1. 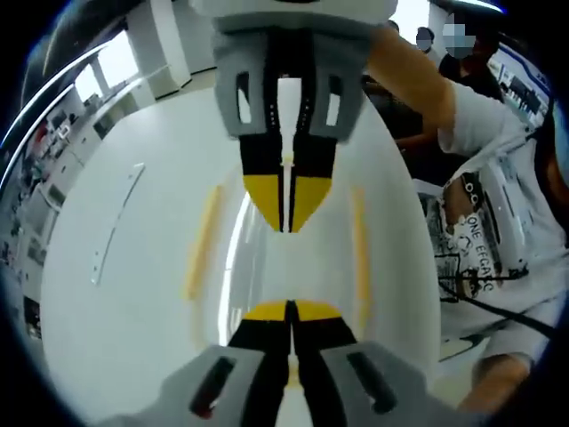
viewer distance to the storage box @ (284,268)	20.9 centimetres
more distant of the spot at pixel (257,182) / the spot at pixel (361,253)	The spot at pixel (361,253)
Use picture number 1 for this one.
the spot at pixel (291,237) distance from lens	22.9 centimetres
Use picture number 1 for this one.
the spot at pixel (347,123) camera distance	7.9 centimetres
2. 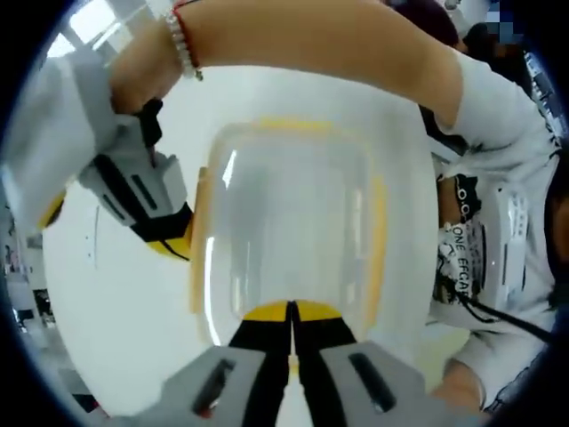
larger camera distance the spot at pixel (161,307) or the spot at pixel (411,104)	The spot at pixel (411,104)
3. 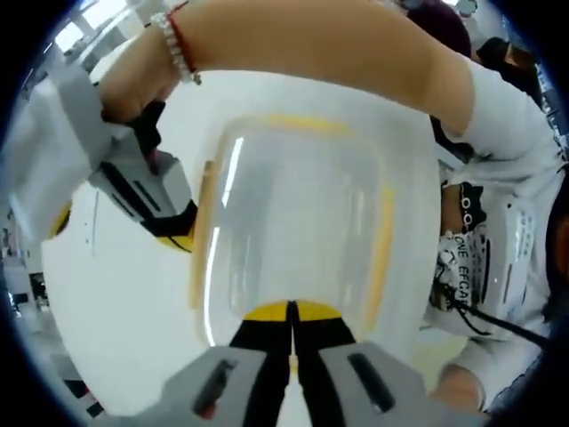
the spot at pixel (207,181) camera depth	20.6 centimetres
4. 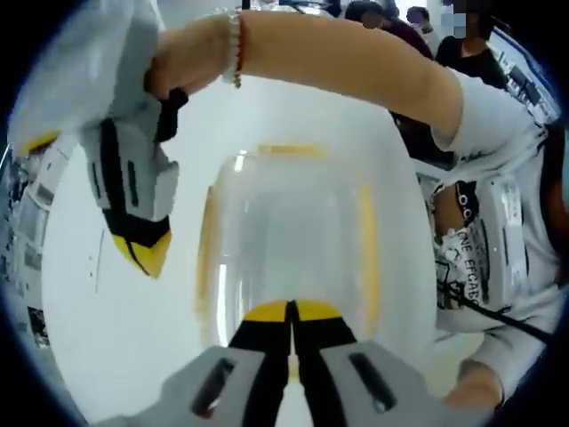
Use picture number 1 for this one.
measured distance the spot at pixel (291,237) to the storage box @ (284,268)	4.0 centimetres
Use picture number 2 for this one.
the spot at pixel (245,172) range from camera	21.2 centimetres
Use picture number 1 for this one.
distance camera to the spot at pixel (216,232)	23.8 centimetres
